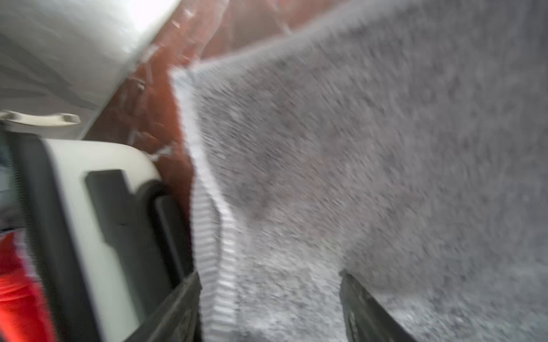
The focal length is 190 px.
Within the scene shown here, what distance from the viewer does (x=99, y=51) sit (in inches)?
9.74

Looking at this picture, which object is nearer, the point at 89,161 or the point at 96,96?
the point at 89,161

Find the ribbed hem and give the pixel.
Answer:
(213, 236)

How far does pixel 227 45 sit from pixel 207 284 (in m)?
0.184

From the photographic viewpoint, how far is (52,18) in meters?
0.201

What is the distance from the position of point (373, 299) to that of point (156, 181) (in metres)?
0.197

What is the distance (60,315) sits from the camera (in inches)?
4.30

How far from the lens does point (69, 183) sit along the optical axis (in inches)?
5.30

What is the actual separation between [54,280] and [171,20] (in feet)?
0.721

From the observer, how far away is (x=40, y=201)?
120mm

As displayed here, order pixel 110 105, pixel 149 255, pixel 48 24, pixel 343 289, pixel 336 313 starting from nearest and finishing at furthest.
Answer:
pixel 343 289 → pixel 336 313 → pixel 149 255 → pixel 48 24 → pixel 110 105

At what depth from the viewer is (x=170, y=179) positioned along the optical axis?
0.216 metres

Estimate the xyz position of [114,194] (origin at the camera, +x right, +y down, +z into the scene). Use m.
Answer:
(-0.114, 0.015, 0.144)

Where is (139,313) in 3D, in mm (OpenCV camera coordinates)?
(-84, 88, 128)

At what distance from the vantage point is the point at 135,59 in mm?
229

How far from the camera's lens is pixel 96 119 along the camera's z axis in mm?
287

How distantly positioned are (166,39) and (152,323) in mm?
233

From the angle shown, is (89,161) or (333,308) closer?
(333,308)
